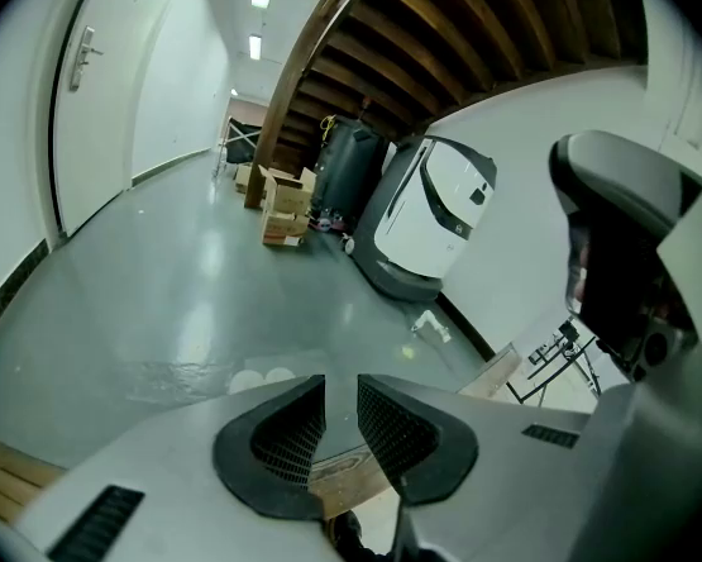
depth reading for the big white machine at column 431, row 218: 1.045 metres.
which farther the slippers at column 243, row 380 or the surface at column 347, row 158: The surface at column 347, row 158.
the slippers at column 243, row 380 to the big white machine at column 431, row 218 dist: 1.196 metres.
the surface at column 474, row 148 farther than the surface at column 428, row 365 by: 0.299 metres.
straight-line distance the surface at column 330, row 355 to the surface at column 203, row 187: 2.135 metres.
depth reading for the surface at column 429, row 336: 1.176 metres.
